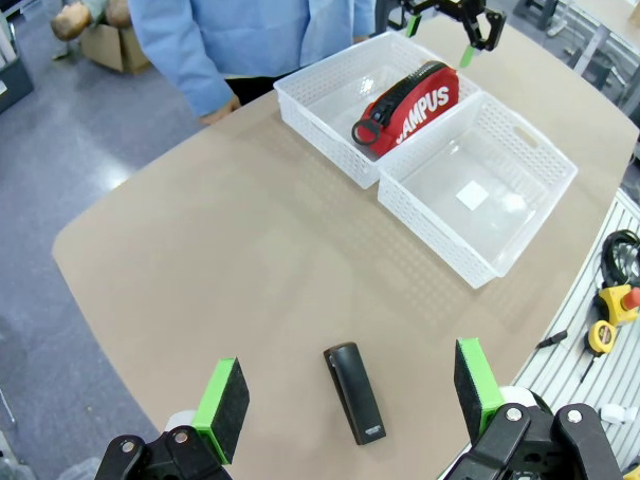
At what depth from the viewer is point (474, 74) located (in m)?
0.734

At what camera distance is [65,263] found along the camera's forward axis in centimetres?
47.2

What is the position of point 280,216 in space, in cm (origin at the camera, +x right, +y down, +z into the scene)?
(-5.4, -3.3, 53.1)

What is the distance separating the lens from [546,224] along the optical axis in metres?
0.563

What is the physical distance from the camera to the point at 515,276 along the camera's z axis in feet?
1.686

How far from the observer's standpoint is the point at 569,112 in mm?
719

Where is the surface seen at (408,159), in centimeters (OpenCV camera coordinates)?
(13.0, -11.9, 54.5)

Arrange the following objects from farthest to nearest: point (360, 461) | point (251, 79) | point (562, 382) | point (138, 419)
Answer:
1. point (138, 419)
2. point (251, 79)
3. point (562, 382)
4. point (360, 461)

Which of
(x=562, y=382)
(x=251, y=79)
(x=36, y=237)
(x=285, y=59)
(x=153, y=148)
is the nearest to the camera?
(x=562, y=382)

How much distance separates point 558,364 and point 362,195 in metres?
0.478

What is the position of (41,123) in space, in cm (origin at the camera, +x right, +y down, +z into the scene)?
(-167.0, -71.6, 180.7)

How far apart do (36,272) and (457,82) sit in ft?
5.658

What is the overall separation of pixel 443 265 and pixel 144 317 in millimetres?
406

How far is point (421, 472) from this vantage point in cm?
38.4

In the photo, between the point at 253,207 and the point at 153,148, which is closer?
the point at 253,207

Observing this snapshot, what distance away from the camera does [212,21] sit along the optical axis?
59.0cm

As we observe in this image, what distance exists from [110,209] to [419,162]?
47.8 centimetres

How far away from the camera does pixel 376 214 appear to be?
1.787 ft

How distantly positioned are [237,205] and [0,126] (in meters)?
2.429

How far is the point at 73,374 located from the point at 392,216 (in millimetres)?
1331

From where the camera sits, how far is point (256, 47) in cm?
65.3

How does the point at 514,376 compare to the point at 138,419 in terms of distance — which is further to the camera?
the point at 138,419

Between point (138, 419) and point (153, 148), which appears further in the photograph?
point (153, 148)
